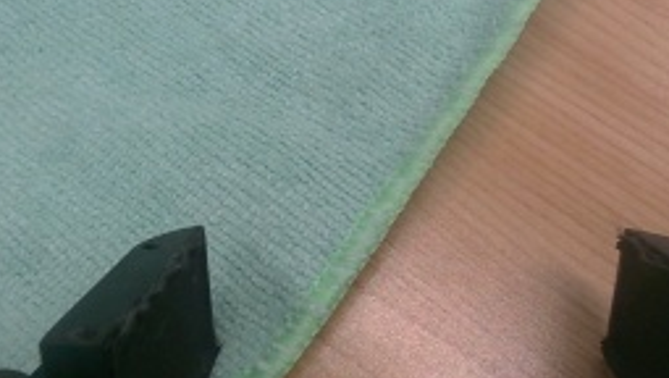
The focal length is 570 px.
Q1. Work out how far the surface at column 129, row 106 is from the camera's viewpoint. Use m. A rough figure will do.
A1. Looks like 0.13 m.

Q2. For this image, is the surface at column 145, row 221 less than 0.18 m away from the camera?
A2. Yes.

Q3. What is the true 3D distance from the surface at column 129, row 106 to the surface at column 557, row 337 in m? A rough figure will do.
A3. Roughly 0.10 m.

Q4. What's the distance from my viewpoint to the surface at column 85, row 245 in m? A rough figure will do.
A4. Around 0.10 m.

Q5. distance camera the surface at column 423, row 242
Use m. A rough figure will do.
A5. 0.11 m or so.

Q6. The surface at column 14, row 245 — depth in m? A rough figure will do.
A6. About 0.11 m from the camera.

